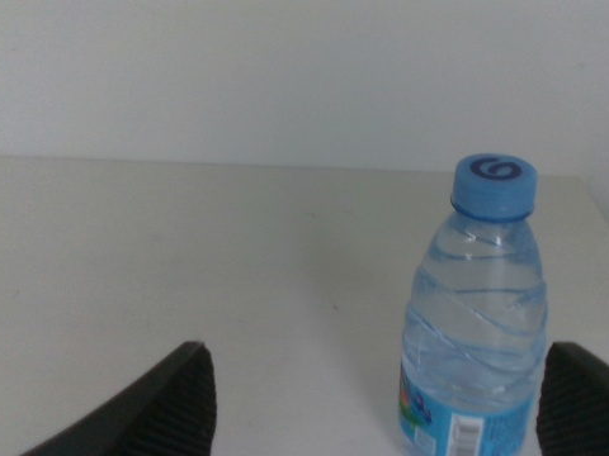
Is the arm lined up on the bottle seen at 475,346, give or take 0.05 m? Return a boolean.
False
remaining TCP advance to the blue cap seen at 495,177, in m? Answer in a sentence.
Along where the gripper points, the separation between its tips and the blue cap seen at 495,177 is 0.098 m.
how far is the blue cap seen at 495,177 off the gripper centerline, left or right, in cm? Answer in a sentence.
Relative to the jaws, the side-to-side position of the blue cap seen at 495,177 is 4.5 cm to the right.
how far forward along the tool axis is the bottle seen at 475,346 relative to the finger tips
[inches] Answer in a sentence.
Measured along the approach axis, the fingertips are short of the bottle seen at 475,346 by 4.0 in.
